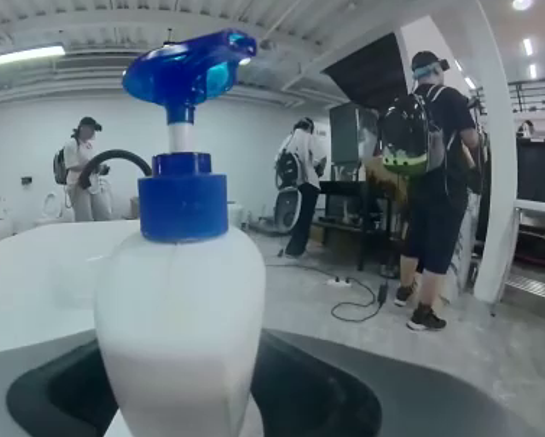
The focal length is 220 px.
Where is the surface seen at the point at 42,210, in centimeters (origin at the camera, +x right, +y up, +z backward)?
(-328.5, 11.7, -200.0)

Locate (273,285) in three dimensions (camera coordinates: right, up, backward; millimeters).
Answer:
(25, -512, -1672)

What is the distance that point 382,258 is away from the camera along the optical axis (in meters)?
2.406

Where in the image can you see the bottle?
(177, 311)

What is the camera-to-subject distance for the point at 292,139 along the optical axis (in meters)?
2.263

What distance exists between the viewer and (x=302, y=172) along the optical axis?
2.257 m

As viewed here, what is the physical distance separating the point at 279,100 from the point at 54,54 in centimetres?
362.1

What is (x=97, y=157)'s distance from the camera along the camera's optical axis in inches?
15.03

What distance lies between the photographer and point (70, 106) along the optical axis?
213.1 cm

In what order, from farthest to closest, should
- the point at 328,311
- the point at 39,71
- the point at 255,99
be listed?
the point at 255,99
the point at 39,71
the point at 328,311

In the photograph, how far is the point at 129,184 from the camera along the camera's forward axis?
2856 millimetres

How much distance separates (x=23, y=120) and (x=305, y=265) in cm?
450.9

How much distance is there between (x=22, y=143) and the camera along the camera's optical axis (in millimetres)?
1762

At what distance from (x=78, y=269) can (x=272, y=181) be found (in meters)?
3.801

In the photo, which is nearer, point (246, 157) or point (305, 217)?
point (305, 217)

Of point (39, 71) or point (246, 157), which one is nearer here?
point (39, 71)

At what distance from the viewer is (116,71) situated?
2.130 m

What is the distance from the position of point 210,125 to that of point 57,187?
2.786 m
